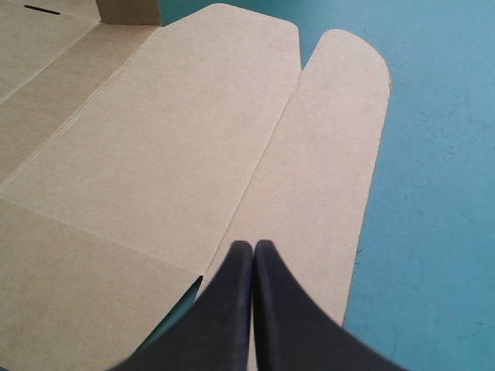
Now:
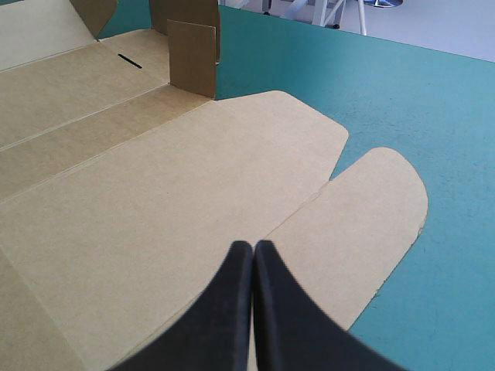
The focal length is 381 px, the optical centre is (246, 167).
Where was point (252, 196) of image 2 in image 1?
[220, 158]
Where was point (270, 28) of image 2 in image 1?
out of view
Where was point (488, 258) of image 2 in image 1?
[471, 197]
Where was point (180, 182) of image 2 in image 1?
[140, 151]
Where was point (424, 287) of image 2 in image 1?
[405, 236]
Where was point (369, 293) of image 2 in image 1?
[348, 250]
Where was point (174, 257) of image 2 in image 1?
[140, 236]
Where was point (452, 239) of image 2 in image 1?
[434, 181]
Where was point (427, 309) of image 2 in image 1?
[409, 260]
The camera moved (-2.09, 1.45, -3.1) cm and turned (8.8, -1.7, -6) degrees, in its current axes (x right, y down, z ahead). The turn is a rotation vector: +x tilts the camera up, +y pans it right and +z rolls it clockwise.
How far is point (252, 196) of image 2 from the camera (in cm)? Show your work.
In image 1: (220, 158)
Lens distortion: small
With the camera's turn undone = (220, 158) rotated by (-8.8, 1.7, 6) degrees = (229, 215)
Disparity in x = 229 - 252 = -23 px
Pixels from centre = 229 - 246 = -17 px
Depth = (focal length * move right - pixels from centre * move ahead) / disparity = (381 * (-2.09) - (-17) * (-3.1)) / (-23) = (-796.29 - 52.7) / (-23) = -848.99 / (-23) = 36.9 cm
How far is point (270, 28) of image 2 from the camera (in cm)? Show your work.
In image 1: out of view, so can't triangulate
Estimated depth: about 71.7 cm
